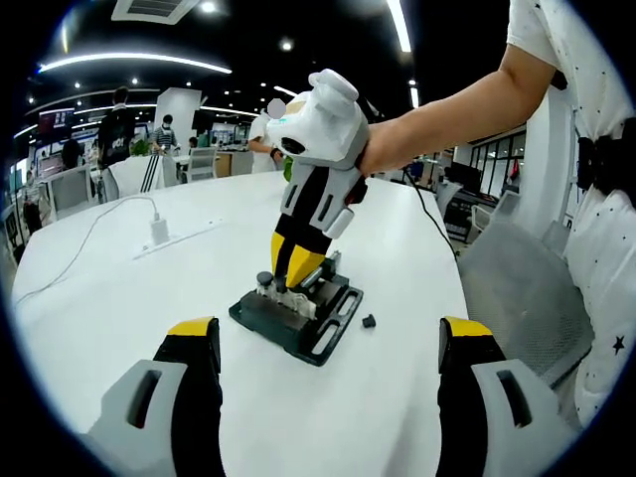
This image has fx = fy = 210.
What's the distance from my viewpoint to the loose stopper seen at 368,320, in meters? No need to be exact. 0.25 meters.
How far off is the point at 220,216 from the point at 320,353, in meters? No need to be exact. 0.49 meters.
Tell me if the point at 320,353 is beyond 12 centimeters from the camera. Yes.
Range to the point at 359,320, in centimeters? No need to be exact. 26 centimeters.
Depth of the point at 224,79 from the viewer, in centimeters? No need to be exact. 405 centimeters.
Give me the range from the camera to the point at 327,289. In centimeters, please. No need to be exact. 28 centimeters.
